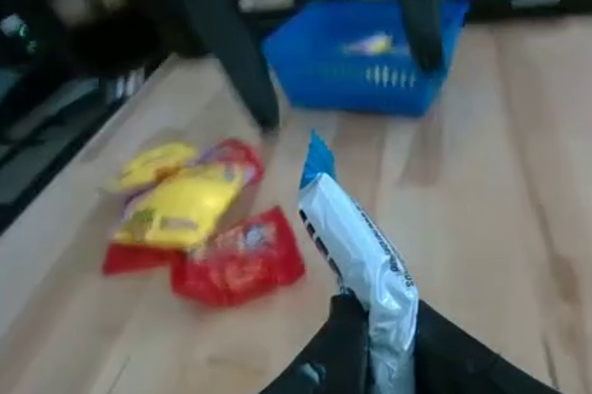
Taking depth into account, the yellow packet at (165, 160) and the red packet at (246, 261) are 123mm apart.
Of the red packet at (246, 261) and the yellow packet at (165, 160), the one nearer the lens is the red packet.
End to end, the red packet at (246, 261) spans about 73mm.
